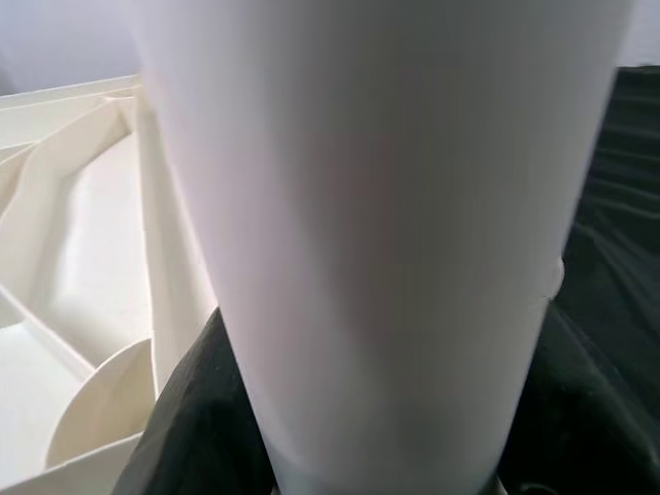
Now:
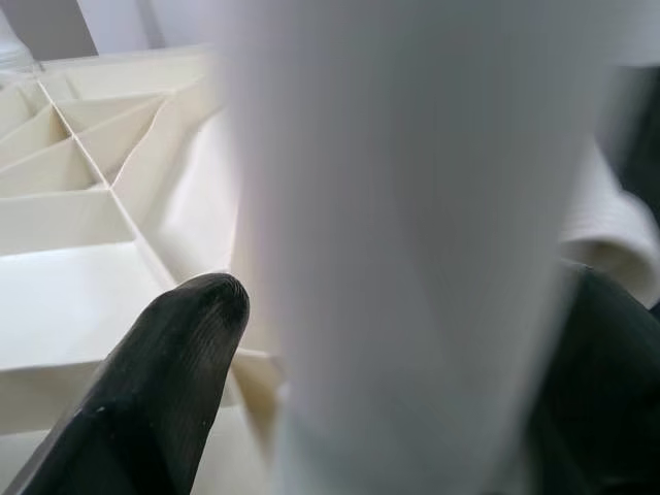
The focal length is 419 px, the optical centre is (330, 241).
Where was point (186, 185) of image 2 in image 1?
[74, 246]
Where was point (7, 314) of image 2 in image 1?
out of view
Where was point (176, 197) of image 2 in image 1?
[66, 263]
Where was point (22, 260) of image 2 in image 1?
out of view
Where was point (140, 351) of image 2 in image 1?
on the gripper
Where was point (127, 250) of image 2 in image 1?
[14, 335]
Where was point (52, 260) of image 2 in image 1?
out of view
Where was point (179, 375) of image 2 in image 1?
on the gripper
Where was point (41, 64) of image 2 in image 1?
out of view
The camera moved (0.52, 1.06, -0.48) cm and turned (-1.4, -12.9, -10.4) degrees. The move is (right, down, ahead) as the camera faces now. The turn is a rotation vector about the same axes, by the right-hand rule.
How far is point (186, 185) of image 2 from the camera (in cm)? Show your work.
Same point in image 1: (74, 246)
Lens distortion: small
Corrected for the turn = (74, 246) rotated by (1.4, 12.9, 10.4) degrees = (193, 202)
Shift in y = 202 - 185 = 17 px
Pixels from centre = 202 - 241 = -39 px
Depth = (focal length × move down - pixels from centre × move ahead) / shift = (419 × 1.06 - (-39) × (-0.48)) / 17 = (444.14 - 18.72) / 17 = 425.42 / 17 = 25.0 cm
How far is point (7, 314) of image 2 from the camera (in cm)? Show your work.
Same point in image 1: out of view, so can't triangulate
Estimated depth ≈ 16.5 cm
